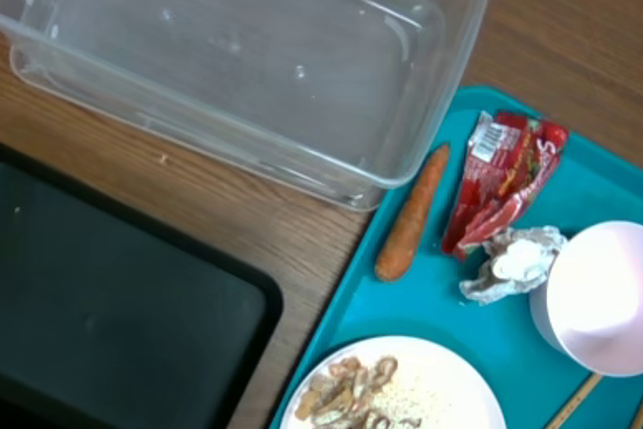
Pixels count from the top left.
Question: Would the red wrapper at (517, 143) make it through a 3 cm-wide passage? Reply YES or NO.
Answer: NO

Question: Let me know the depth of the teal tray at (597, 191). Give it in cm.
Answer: 46.2 cm.

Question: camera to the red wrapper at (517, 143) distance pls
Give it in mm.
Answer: Depth: 437 mm.

